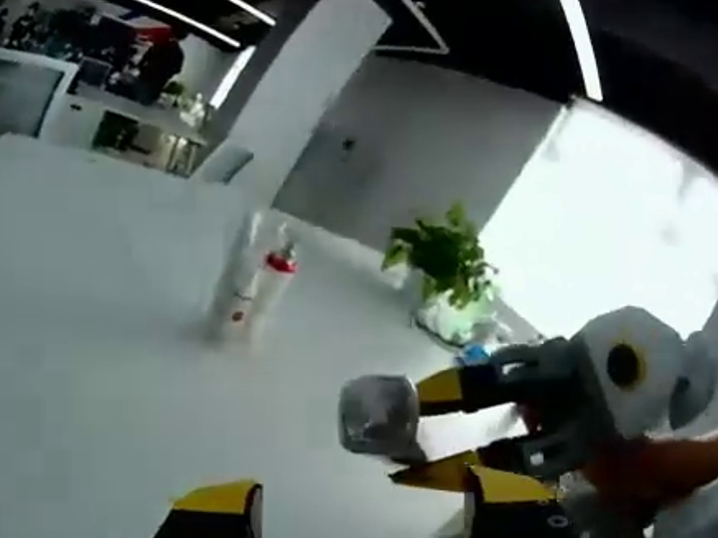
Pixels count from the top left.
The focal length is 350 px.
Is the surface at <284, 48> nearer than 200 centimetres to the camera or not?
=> No.
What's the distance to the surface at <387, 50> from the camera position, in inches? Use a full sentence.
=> Looking through the camera, the surface at <387, 50> is about 137.7 inches away.
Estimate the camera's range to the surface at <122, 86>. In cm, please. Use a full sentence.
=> From where the picture was taken, the surface at <122, 86> is about 278.4 centimetres away.
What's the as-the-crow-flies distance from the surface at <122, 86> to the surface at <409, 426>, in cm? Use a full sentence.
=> The vector from the surface at <122, 86> to the surface at <409, 426> has a length of 428.8 centimetres.
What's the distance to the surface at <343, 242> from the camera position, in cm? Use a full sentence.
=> From the lens, the surface at <343, 242> is about 151.0 centimetres away.
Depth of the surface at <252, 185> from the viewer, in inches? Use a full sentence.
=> In camera coordinates, the surface at <252, 185> has a depth of 119.7 inches.
